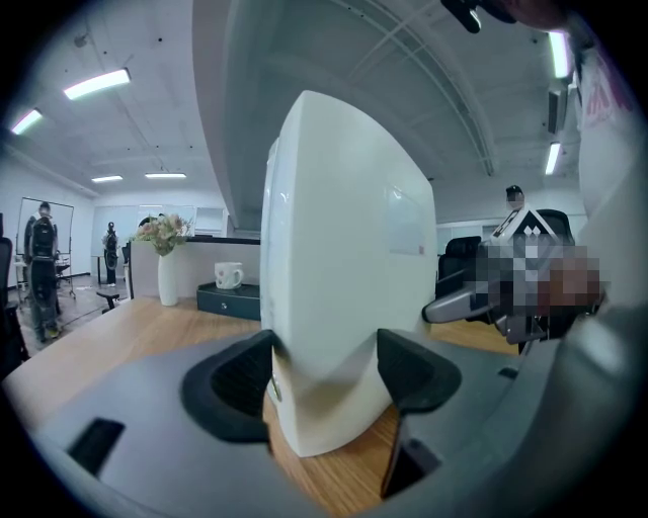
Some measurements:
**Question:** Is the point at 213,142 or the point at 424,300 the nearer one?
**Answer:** Should be the point at 424,300.

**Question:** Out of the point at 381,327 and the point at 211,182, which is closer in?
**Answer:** The point at 381,327 is in front.

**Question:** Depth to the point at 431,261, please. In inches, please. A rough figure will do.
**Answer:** Somewhere near 6 inches.

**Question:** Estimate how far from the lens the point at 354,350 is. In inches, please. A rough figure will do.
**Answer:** Looks like 3 inches.

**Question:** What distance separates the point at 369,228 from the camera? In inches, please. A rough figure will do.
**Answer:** Around 4 inches.

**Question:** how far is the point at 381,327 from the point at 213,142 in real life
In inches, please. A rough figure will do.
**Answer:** About 86 inches.

